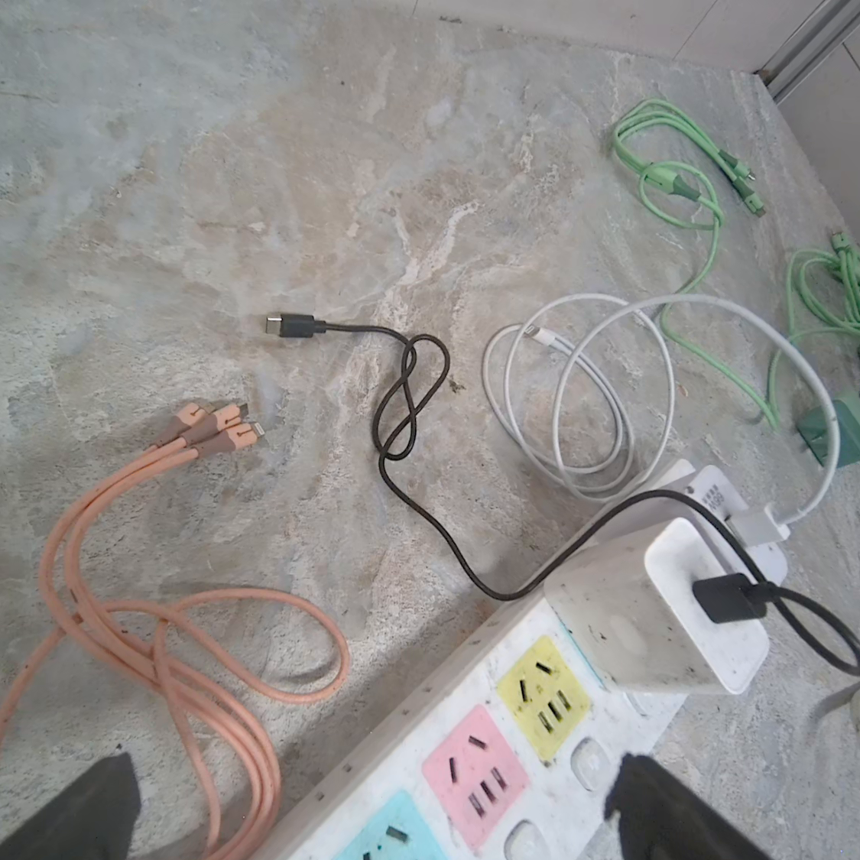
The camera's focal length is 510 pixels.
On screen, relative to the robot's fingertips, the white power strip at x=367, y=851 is lower.
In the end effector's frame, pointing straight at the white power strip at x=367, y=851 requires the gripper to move down.
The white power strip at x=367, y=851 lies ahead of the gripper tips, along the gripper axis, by 4.1 centimeters.
